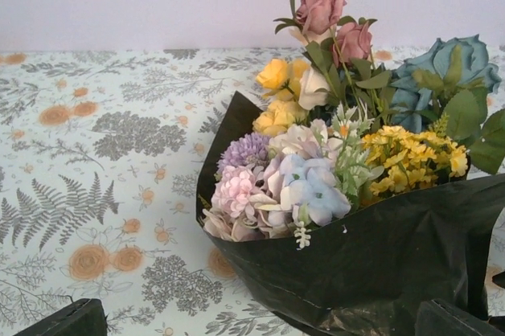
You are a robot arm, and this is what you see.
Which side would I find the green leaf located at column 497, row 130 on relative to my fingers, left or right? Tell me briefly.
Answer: Looks like right.
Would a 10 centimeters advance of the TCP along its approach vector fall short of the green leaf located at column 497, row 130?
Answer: Yes.
